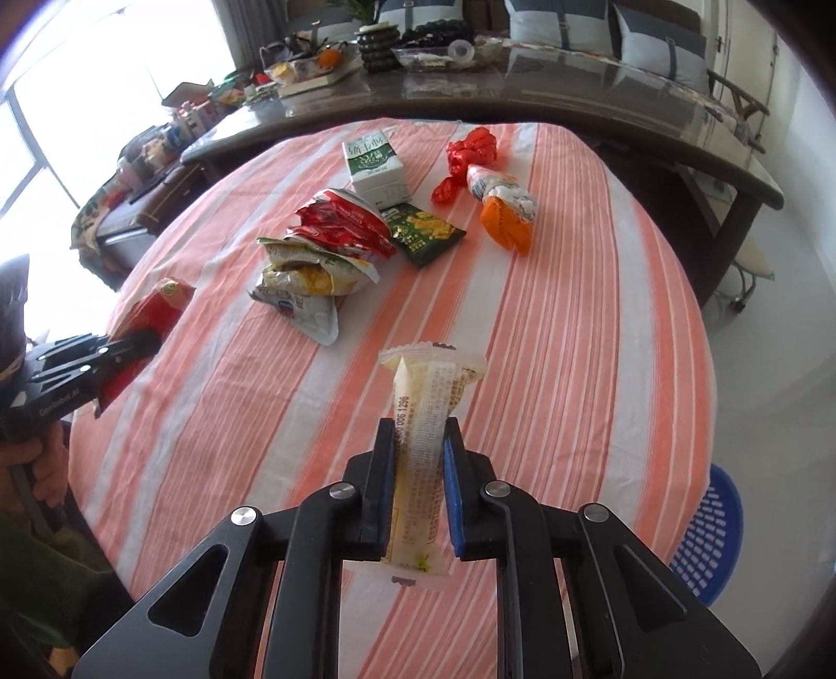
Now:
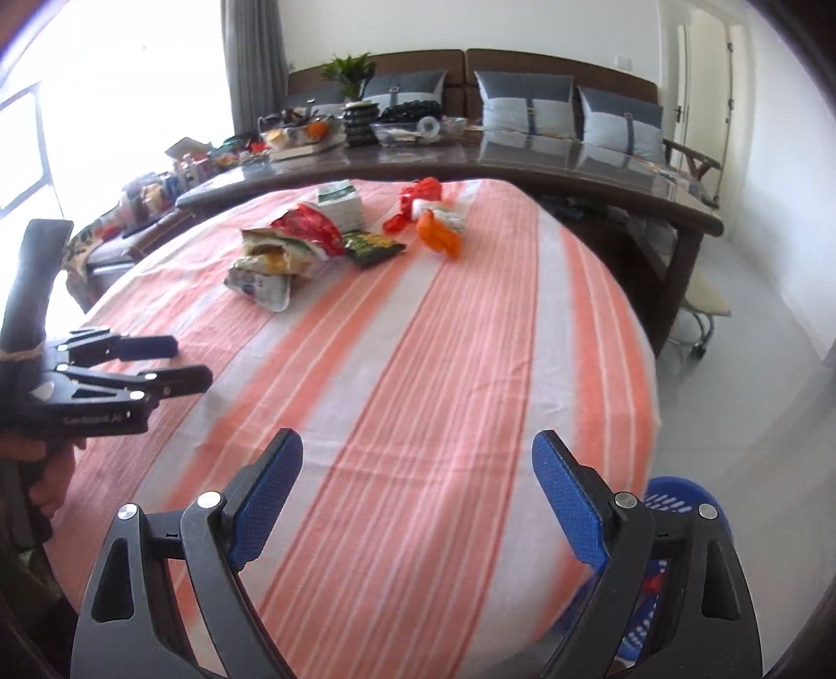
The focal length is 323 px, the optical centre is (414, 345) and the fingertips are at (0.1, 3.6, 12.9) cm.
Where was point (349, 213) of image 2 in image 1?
[391, 187]
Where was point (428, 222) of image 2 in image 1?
[497, 214]
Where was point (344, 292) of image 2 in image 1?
[401, 307]
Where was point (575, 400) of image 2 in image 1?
[645, 472]
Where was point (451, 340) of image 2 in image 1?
[531, 389]
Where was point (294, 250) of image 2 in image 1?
[336, 269]
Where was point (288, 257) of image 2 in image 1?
[330, 278]
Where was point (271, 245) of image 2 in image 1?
[306, 261]
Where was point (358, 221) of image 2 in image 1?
[402, 194]
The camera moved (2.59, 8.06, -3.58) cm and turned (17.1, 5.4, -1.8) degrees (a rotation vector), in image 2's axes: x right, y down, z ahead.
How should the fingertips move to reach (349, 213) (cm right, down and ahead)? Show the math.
In image 1: (391, 187)
Lens distortion: small
With the camera's turn undone = (391, 187) rotated by (-17.1, -5.4, 1.8) degrees = (367, 292)
Parallax in y = 292 − 213 = 79 px
Pixels from centre = 292 − 345 = -53 px
Depth = (focal length × move down − pixels from centre × move ahead) ÷ parallax = (323 × 8.06 − (-53) × (-3.58)) ÷ 79 = (2603.38 − 189.74) ÷ 79 = 2413.64 ÷ 79 = 30.6 cm
Right of the camera ≈ -6.7 cm
Down from the camera ≈ -13.4 cm
Offset = (right, down, depth) − fingertips = (-6.7, -13.4, 30.6) − (0.1, 3.6, 12.9) = (-6.8, -17.0, 17.7) cm
Is that point where the fingertips would close? no
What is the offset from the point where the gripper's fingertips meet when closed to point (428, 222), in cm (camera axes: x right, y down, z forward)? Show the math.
In image 1: (497, 214)
Lens distortion: small
With the camera's turn undone = (497, 214) rotated by (-17.1, -5.4, 1.8) degrees = (463, 320)
Parallax in y = 320 − 222 = 98 px
Pixels from centre = 320 − 345 = -25 px
Depth = (focal length × move down − pixels from centre × move ahead) ÷ parallax = (323 × 8.06 − (-25) × (-3.58)) ÷ 98 = (2603.38 − 89.5) ÷ 98 = 2513.88 ÷ 98 = 25.7 cm
Right of the camera ≈ 1.2 cm
Down from the camera ≈ -10.3 cm
Offset = (right, down, depth) − fingertips = (1.2, -10.3, 25.7) − (0.1, 3.6, 12.9) = (1.1, -13.9, 12.8) cm
Is that point where the fingertips would close? no
